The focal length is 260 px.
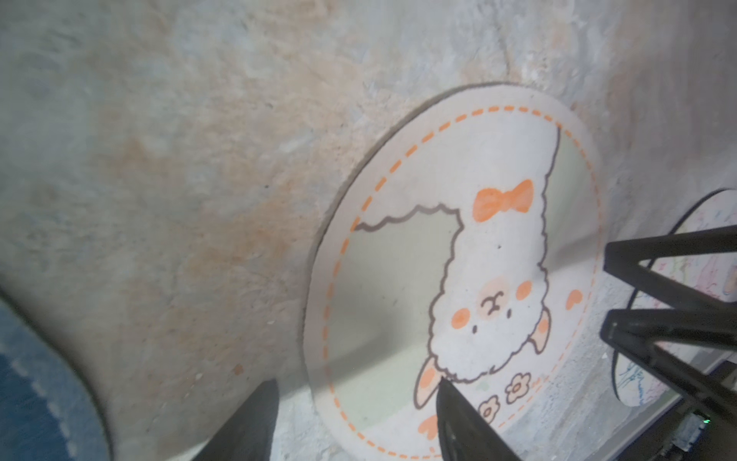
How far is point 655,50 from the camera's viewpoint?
12.6 cm

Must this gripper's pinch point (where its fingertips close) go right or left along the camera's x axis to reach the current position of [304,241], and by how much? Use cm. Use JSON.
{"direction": "left", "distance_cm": 1.9}

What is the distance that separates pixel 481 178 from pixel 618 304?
0.512 ft

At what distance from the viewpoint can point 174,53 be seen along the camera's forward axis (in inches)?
2.47

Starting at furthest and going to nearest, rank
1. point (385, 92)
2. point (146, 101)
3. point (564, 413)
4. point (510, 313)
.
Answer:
point (564, 413)
point (510, 313)
point (385, 92)
point (146, 101)

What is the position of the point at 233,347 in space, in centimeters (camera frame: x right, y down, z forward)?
(-4.2, 3.4, 8.5)

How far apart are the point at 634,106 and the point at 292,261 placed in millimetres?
182

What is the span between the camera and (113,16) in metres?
0.06

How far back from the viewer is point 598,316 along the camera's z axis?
0.17m

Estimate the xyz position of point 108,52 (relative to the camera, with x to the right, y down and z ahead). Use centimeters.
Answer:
(-5.8, -3.9, 5.9)

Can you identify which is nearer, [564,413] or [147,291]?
[147,291]

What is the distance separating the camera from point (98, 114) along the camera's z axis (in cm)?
6.0

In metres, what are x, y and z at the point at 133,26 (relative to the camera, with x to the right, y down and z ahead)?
(-0.052, -0.045, 0.059)

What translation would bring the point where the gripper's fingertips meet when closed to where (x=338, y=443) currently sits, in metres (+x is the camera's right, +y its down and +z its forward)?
(-0.010, 0.033, 0.016)

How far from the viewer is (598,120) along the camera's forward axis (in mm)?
124

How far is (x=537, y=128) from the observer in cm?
11.1

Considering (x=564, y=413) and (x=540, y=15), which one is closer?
(x=540, y=15)

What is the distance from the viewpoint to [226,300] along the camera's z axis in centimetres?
8.1

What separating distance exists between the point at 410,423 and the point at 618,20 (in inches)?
7.70

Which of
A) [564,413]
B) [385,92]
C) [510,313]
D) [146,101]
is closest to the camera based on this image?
[146,101]

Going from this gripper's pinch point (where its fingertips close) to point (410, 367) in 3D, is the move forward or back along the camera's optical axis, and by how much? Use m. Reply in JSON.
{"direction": "forward", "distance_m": 0.022}

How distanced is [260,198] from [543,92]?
0.12m

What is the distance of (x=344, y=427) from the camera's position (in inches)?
4.35

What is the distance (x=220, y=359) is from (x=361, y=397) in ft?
0.20

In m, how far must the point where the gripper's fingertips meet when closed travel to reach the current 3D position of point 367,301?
0.03

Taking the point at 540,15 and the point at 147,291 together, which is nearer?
the point at 147,291

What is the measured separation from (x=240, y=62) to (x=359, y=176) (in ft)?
0.14
